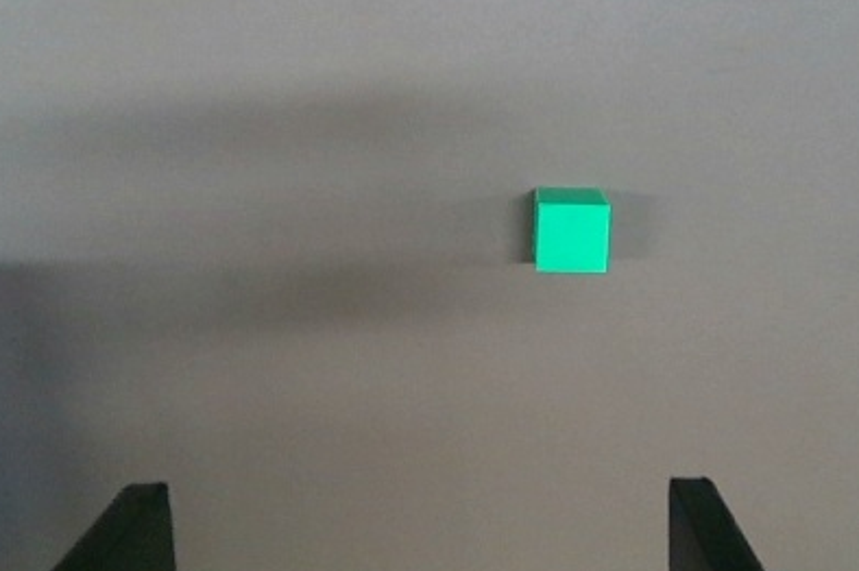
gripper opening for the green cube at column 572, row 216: 4 cm.
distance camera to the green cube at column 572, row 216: 41 cm.
